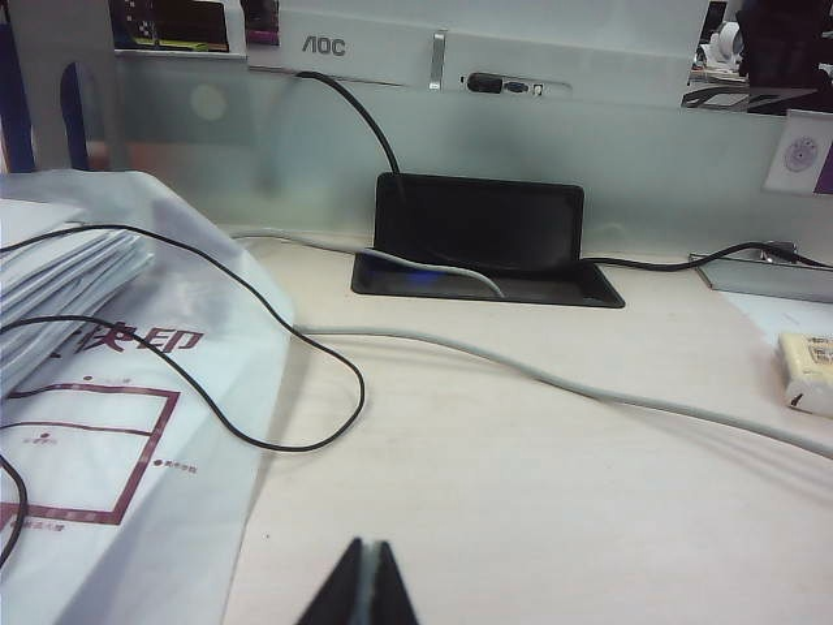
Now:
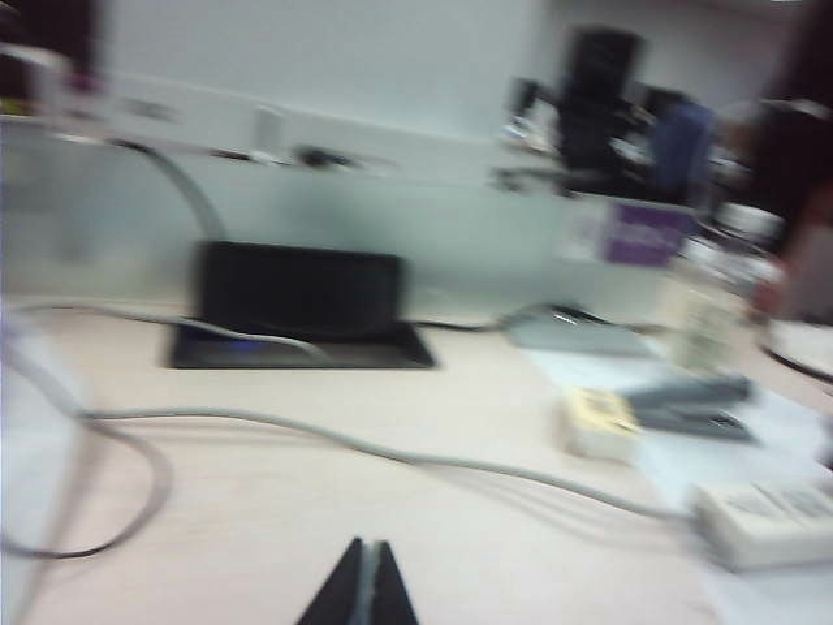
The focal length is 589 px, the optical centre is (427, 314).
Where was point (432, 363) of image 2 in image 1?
[617, 302]
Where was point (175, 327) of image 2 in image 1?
[359, 256]
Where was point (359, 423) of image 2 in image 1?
[545, 356]
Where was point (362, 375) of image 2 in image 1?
[543, 309]
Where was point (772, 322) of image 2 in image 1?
out of view
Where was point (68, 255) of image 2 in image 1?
[265, 187]
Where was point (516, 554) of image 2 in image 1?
[733, 502]
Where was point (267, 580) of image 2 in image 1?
[469, 495]
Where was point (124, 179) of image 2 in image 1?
[315, 110]
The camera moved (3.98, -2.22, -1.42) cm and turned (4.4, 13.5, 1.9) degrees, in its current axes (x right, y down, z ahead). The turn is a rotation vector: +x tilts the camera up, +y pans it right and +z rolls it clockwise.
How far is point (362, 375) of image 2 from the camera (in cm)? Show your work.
Same point in image 1: (543, 309)
Lens distortion: small
With the camera's turn undone = (543, 309) rotated by (-4.4, -13.5, -1.9) degrees = (403, 353)
Disparity in x = 403 - 362 = 41 px
Pixels from centre = 403 - 427 = -24 px
Depth = (focal length * move right - pixels from centre * move ahead) / disparity = (589 * 3.98 - (-24) * (-1.42)) / 41 = (2344.22 - 34.08) / 41 = 2310.14 / 41 = 56.3 cm
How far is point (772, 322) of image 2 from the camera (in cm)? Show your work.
Same point in image 1: out of view, so can't triangulate
Depth: about 92.7 cm
